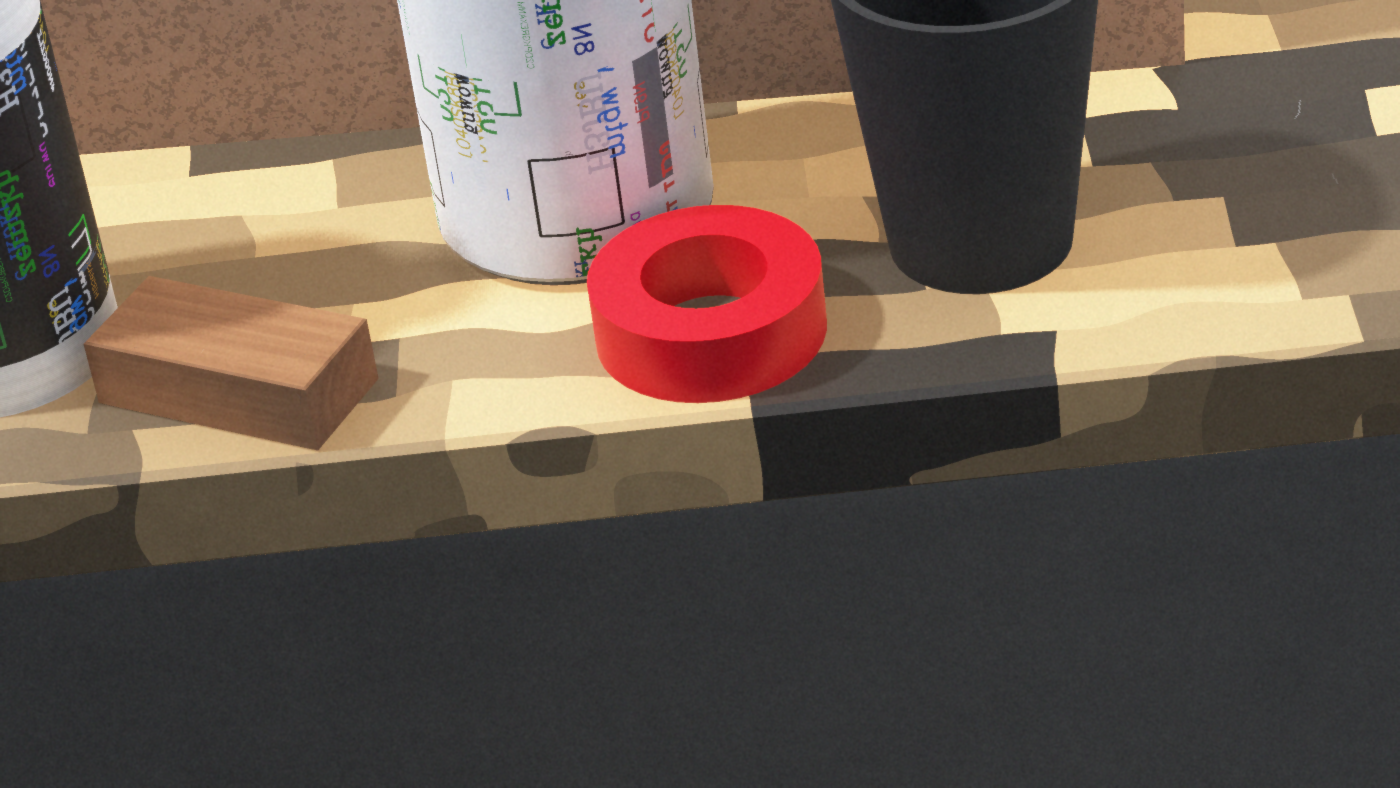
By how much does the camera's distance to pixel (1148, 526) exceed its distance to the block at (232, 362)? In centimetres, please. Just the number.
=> 93.5
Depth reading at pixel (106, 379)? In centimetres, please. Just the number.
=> 85.0
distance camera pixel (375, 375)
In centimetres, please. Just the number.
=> 85.1
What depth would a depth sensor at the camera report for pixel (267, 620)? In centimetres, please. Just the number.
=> 177.9
